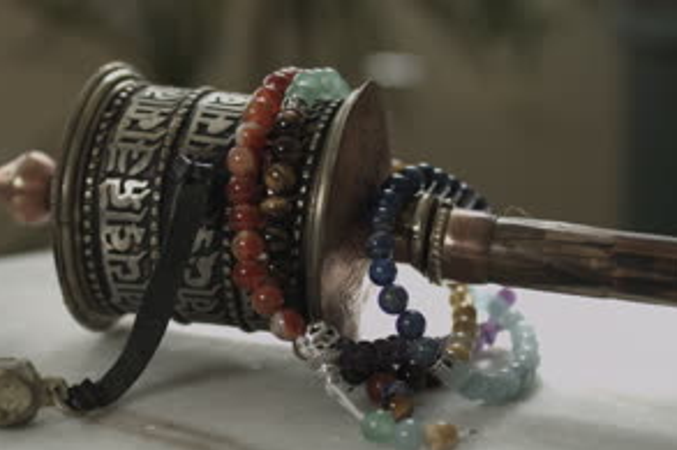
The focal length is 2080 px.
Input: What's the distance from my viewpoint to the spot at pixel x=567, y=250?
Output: About 19.8 inches
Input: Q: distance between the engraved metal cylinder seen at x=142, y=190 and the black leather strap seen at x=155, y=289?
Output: About 1.0 inches
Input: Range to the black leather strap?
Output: About 20.4 inches
